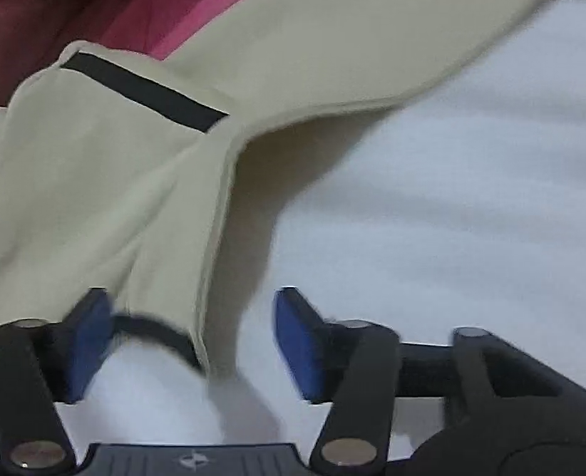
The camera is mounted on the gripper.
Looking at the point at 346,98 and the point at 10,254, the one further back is the point at 10,254.
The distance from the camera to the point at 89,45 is 285 millimeters.
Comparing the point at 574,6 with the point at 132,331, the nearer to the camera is the point at 574,6.
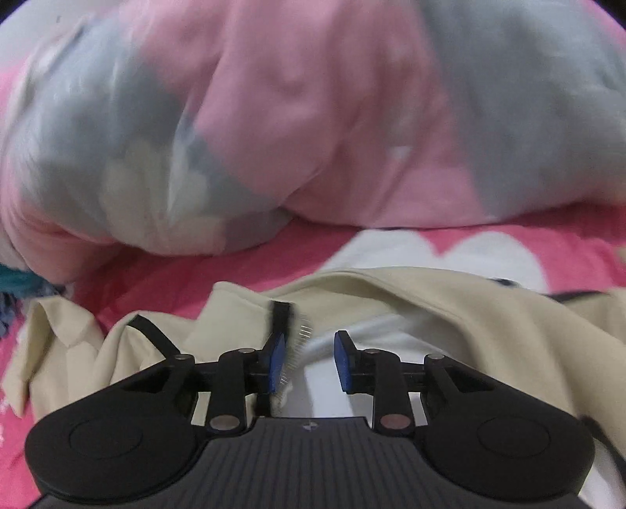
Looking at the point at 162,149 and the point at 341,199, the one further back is the point at 341,199.
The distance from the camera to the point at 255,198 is 182 millimeters.
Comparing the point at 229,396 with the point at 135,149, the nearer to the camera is the point at 229,396.
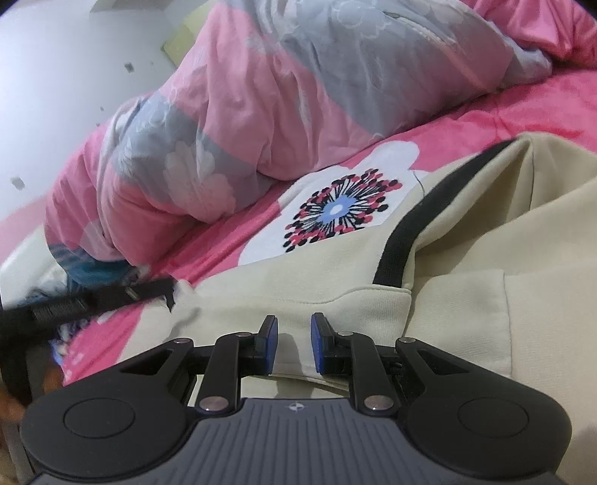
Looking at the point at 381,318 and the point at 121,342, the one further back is the point at 121,342.
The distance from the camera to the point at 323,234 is 259 millimeters.
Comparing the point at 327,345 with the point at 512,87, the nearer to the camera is the point at 327,345.
